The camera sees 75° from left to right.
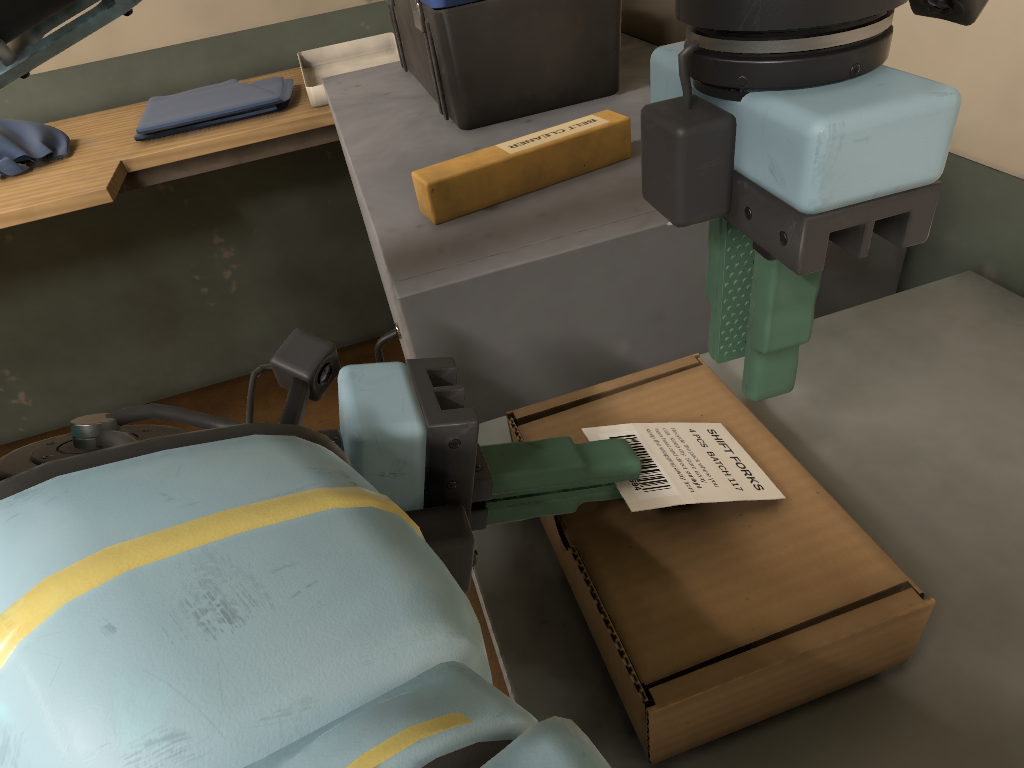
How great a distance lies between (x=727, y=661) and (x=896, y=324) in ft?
1.14

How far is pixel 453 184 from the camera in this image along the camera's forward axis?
21.77 inches

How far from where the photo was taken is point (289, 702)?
11.1 cm

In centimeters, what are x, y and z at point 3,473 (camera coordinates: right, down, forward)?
(-16.9, 3.0, 22.4)

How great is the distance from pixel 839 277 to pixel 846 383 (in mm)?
178

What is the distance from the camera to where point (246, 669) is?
11.3cm

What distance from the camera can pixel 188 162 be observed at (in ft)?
4.17

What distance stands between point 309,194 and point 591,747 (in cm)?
189.0

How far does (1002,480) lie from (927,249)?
11.01 inches

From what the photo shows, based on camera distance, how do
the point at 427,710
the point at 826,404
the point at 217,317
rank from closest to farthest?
the point at 427,710 < the point at 826,404 < the point at 217,317

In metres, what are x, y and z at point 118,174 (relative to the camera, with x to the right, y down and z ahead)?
(-0.694, -0.370, 1.185)

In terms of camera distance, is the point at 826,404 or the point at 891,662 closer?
the point at 891,662

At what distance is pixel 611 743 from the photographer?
0.30 m

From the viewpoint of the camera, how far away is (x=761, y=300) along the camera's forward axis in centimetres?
25.9

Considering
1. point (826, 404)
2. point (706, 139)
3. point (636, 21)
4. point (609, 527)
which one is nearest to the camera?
point (706, 139)

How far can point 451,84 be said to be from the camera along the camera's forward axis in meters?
0.72

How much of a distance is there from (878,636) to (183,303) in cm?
195.8

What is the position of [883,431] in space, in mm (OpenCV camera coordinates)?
(234, 30, 423)

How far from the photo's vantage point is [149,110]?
1.37 meters

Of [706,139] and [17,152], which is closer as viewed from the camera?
[706,139]

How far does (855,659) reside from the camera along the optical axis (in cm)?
28.9

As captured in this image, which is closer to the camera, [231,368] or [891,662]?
[891,662]

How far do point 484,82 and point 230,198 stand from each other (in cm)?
127.0
